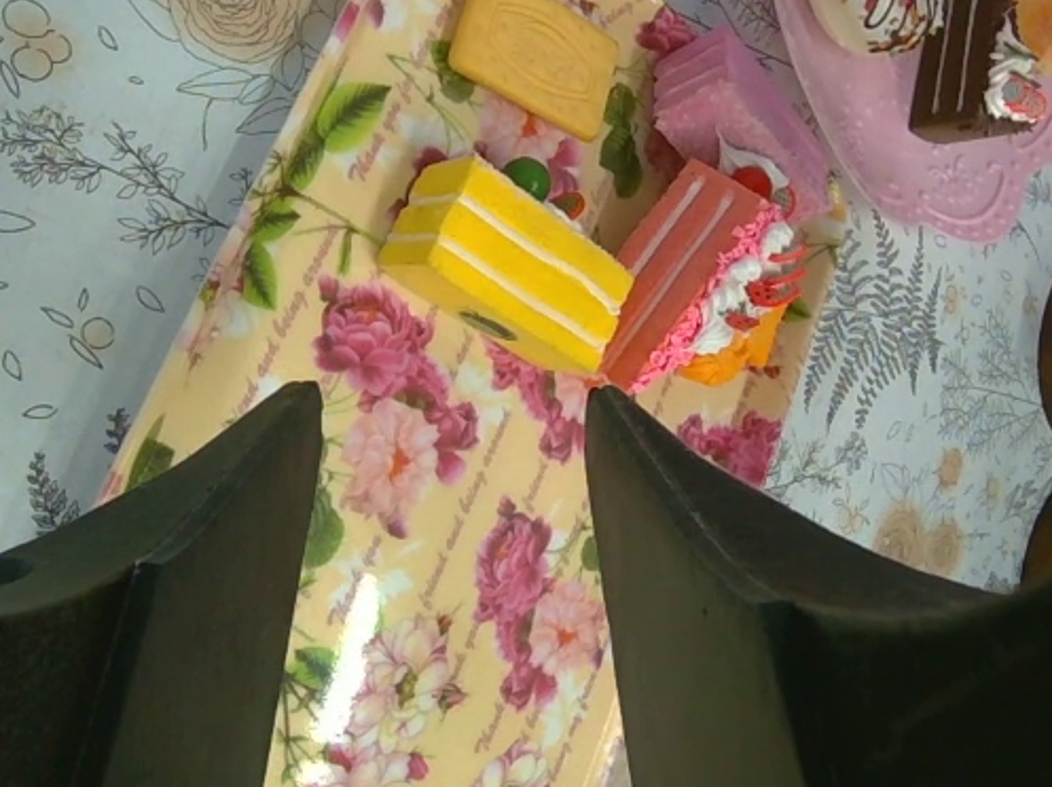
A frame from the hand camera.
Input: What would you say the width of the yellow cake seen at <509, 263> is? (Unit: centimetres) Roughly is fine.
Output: 3
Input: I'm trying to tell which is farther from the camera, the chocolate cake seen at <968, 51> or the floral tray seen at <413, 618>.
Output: chocolate cake
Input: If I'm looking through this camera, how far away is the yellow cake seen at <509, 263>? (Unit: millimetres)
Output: 236
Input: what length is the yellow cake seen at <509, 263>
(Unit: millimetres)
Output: 67
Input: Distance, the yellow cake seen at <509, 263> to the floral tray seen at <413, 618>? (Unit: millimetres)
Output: 105
